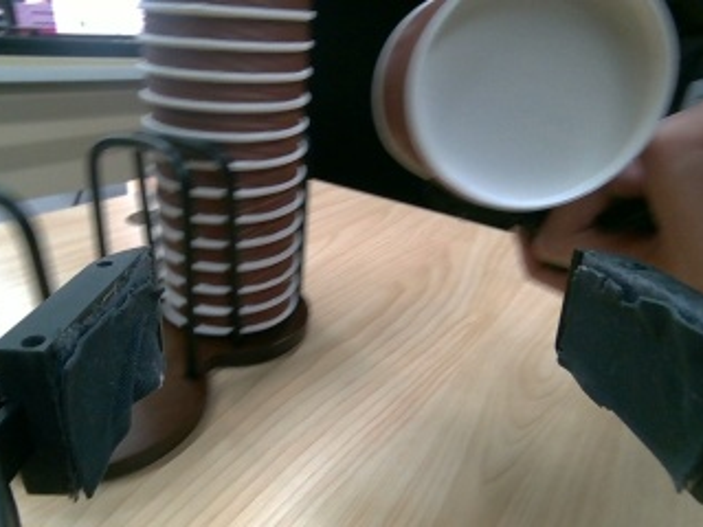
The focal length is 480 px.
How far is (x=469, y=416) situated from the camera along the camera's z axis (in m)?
0.264

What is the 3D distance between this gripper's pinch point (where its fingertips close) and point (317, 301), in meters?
0.248

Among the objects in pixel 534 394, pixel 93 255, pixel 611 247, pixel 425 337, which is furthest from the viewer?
pixel 93 255

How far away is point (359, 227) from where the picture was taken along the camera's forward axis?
0.512 meters

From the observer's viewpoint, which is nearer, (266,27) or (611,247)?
(611,247)

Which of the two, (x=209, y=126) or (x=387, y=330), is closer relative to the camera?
(x=209, y=126)

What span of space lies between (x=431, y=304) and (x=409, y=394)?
0.113 m

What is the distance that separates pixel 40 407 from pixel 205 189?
0.607ft

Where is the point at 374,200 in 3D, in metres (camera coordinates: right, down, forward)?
(0.028, -0.078, 0.604)

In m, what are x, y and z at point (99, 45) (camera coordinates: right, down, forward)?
(-0.640, -0.557, 1.158)

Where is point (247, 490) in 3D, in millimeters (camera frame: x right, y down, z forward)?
(-45, 99, 203)

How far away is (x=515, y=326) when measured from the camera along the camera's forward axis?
357mm

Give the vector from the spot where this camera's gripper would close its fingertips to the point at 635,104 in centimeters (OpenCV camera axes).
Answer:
(7.7, -5.1, 2.3)

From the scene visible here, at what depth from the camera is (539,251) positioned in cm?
19.8

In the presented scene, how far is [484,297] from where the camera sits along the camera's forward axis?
1.290 ft

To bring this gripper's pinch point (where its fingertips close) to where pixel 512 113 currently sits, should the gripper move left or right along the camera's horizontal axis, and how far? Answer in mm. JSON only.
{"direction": "right", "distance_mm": 46}

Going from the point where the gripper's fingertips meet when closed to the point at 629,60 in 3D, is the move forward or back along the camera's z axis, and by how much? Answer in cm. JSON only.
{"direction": "forward", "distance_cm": 2.0}

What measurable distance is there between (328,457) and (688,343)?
18.4 centimetres

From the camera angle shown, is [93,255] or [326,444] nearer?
[326,444]

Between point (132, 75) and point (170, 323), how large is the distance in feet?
5.134

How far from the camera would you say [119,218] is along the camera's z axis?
473 millimetres

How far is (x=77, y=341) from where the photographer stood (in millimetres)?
67

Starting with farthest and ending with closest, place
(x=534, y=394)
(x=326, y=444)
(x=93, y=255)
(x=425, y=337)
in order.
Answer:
1. (x=93, y=255)
2. (x=425, y=337)
3. (x=534, y=394)
4. (x=326, y=444)

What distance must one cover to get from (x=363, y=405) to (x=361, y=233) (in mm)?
261

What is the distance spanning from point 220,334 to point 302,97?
0.466 feet

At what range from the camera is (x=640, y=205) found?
0.176 meters

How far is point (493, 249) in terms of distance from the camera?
49.2 cm
